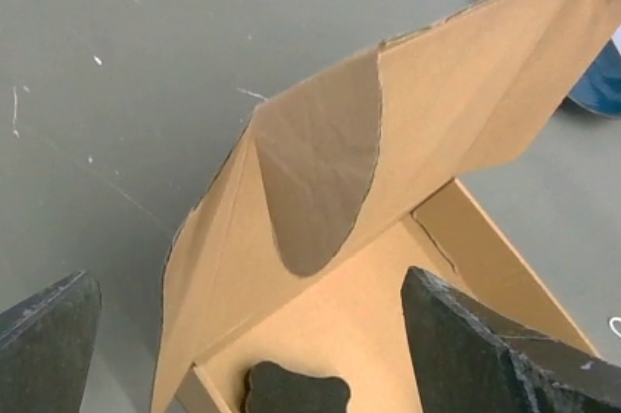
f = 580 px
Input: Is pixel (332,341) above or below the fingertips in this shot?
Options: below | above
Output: below
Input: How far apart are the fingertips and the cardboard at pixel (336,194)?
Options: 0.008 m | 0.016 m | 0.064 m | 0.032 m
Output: 0.032 m
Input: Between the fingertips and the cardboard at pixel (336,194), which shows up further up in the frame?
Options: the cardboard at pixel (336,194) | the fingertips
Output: the cardboard at pixel (336,194)
